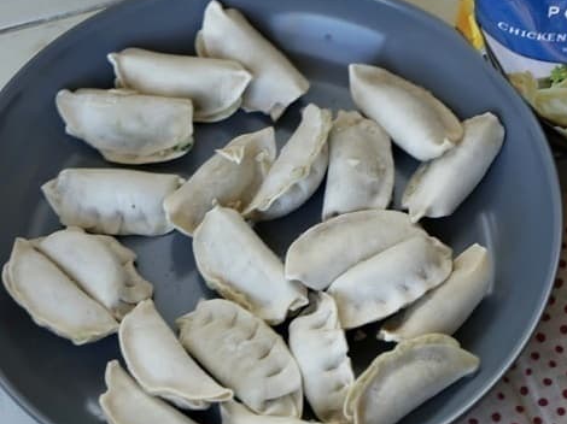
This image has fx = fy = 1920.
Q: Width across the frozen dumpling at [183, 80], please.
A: around 34 millimeters
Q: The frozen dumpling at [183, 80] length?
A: around 72 millimeters
